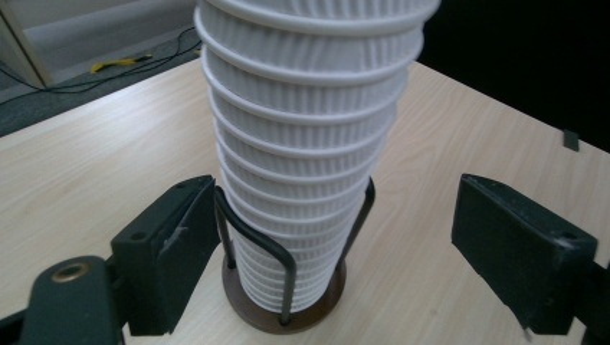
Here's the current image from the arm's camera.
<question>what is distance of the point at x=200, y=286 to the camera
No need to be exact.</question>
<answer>Approximately 26 cm.</answer>
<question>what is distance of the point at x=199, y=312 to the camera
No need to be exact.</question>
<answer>Approximately 25 cm.</answer>
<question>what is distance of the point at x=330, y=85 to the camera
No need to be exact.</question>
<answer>Approximately 9 cm.</answer>
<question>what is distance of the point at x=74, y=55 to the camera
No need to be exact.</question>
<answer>Approximately 146 cm.</answer>
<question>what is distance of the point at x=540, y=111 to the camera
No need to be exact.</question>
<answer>Approximately 56 cm.</answer>
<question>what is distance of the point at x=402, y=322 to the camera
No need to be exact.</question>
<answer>Approximately 26 cm.</answer>
